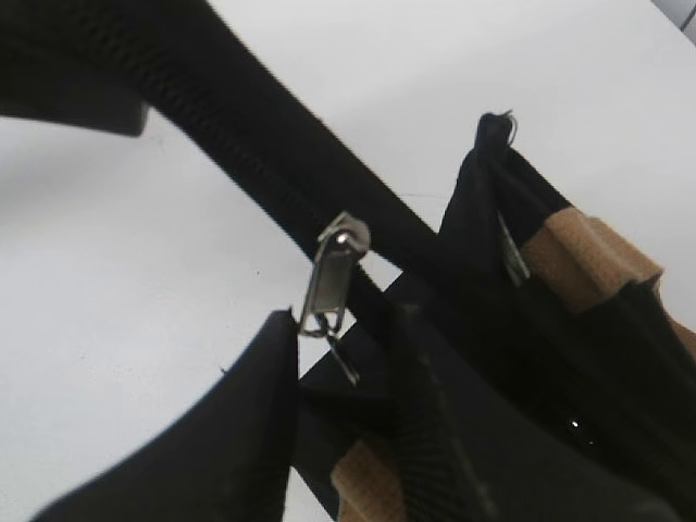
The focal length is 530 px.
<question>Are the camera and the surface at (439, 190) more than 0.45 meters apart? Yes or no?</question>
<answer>no</answer>
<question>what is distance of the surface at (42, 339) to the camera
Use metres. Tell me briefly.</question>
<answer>About 0.347 meters.</answer>
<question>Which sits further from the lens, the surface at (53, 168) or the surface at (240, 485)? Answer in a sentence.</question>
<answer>It's the surface at (53, 168).</answer>
